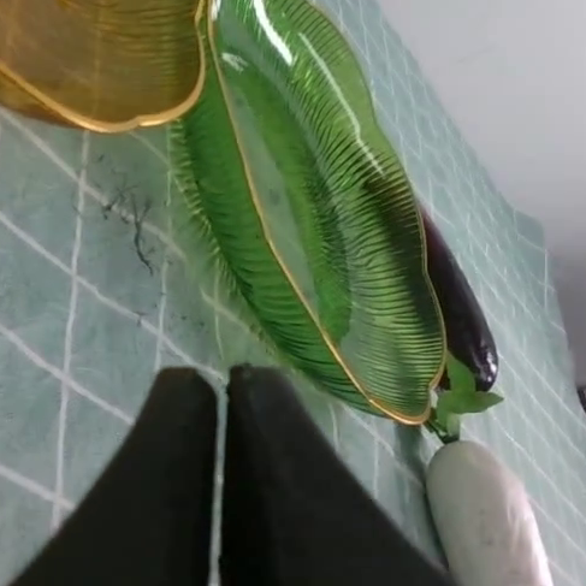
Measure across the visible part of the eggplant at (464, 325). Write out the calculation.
Real span ≈ 11.7 cm
Opposite edges: (430, 215), (484, 390)
Span in pixels = √((484 − 430)² + (390 − 215)²) = 183 px
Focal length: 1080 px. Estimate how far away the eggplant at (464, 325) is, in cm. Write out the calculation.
Depth = focal length × real span / span in pixels = 1080 × 11.7 / 183 = 69.0 cm
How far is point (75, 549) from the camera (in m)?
0.08
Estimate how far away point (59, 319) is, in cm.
34.8
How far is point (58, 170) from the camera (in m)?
0.38
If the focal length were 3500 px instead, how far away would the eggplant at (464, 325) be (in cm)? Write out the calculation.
Depth = focal length × real span / span in pixels = 3500 × 11.7 / 183 = 223.8 cm
